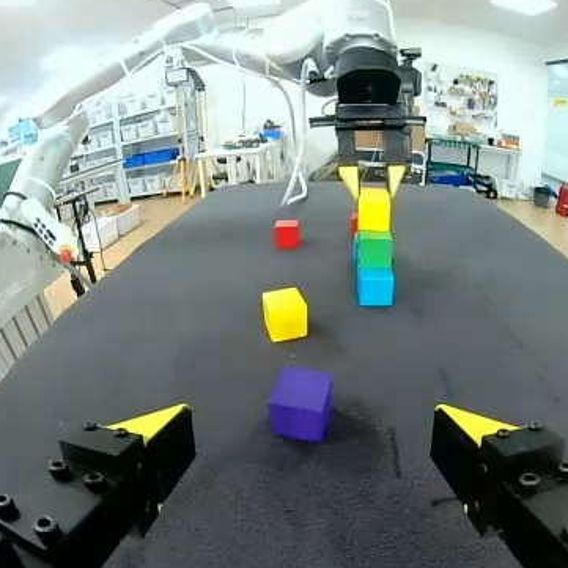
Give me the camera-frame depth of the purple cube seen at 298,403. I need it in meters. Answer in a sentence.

The distance from the camera to the purple cube seen at 298,403 is 0.168 m.

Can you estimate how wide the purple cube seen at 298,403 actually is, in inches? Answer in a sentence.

To grasp the purple cube seen at 298,403, the gripper must open about 1.2 in.

